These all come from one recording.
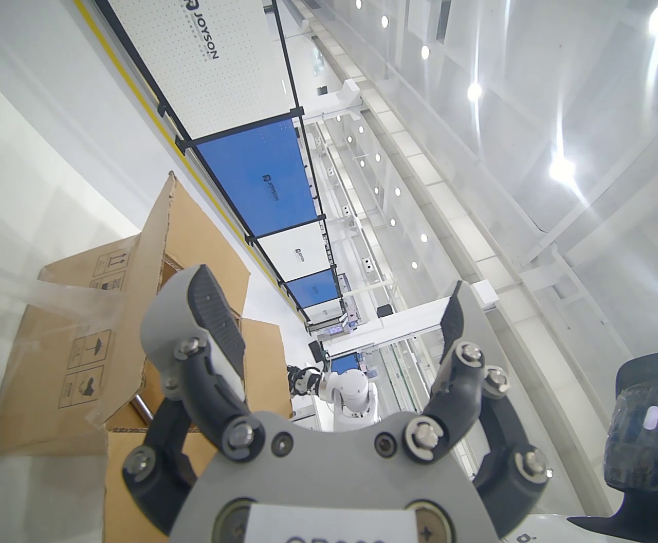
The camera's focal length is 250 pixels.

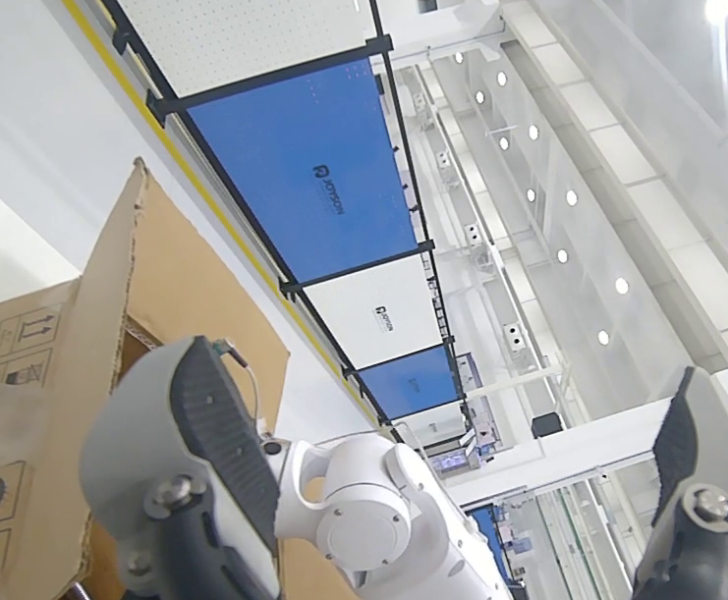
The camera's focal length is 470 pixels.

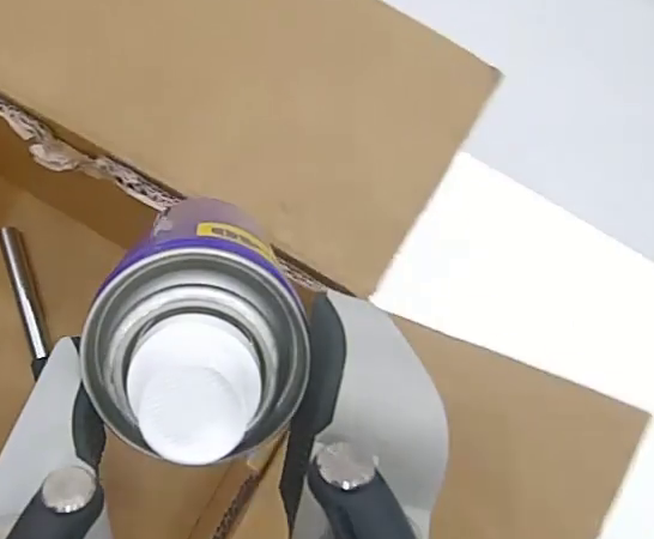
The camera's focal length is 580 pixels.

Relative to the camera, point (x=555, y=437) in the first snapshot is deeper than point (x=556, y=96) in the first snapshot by 0.96 m.
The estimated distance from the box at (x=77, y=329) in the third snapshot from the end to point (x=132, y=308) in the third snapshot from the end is 0.08 m.
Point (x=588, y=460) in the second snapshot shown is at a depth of 4.75 m.
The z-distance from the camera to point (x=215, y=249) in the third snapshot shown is 0.10 m.
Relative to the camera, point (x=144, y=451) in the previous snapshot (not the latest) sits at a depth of 0.09 m.
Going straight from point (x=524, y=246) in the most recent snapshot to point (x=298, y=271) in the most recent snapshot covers 0.26 m.
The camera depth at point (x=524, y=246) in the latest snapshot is 0.48 m.
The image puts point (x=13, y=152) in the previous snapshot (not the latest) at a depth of 1.50 m.
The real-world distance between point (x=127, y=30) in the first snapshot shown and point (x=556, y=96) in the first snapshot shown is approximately 4.53 m.
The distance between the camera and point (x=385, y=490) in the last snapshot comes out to 0.08 m.
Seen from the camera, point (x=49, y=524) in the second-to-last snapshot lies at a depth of 0.23 m.
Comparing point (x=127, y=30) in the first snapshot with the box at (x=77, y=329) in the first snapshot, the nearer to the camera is the box at (x=77, y=329) in the first snapshot.
